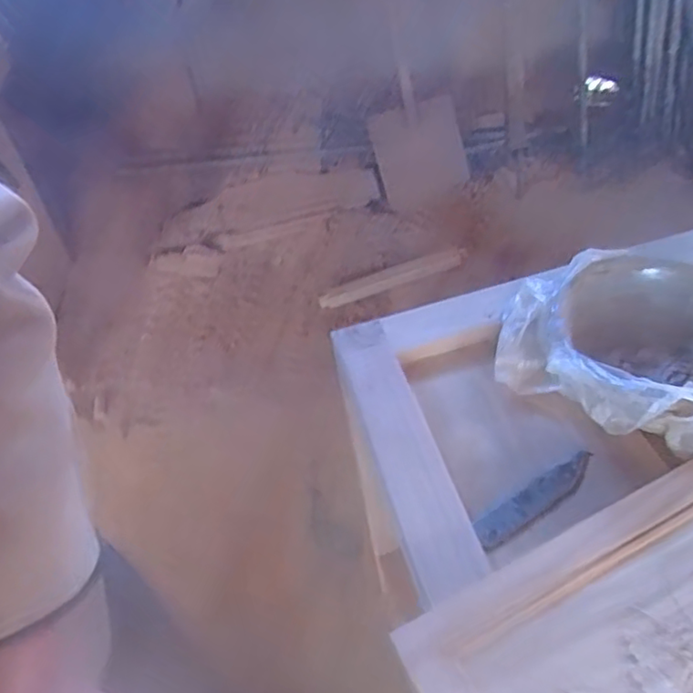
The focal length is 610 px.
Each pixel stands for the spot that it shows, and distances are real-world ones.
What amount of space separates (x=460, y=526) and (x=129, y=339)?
1.371m

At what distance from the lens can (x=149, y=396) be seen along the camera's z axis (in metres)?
1.587

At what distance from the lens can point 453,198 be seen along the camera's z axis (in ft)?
5.992

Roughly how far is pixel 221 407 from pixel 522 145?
48.29 inches

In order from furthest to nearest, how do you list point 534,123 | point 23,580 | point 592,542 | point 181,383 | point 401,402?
point 534,123, point 181,383, point 401,402, point 592,542, point 23,580

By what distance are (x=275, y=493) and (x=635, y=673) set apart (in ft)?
3.341

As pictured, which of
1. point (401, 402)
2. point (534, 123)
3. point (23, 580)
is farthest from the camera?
point (534, 123)

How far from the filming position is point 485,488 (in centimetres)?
57.2

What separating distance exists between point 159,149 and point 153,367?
2.685 feet

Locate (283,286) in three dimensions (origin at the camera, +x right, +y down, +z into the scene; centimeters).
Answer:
(-18.8, -17.8, 180.0)

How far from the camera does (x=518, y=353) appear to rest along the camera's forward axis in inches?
25.04

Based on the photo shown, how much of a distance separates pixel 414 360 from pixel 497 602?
26.0cm

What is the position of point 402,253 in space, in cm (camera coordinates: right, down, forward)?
(16.2, -27.0, 177.0)

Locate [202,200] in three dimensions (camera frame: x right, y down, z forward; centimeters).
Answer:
(-46.6, -47.5, 194.8)

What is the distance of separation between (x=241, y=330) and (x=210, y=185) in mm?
553

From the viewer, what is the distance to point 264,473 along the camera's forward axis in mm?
1435

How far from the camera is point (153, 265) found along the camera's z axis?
6.074ft

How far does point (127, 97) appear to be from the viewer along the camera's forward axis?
2.019 metres

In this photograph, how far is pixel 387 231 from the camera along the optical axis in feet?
6.042

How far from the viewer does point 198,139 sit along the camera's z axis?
2.025 metres

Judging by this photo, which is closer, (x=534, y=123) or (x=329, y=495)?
(x=329, y=495)

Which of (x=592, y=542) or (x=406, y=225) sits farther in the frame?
(x=406, y=225)

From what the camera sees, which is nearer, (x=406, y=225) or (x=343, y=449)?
(x=343, y=449)
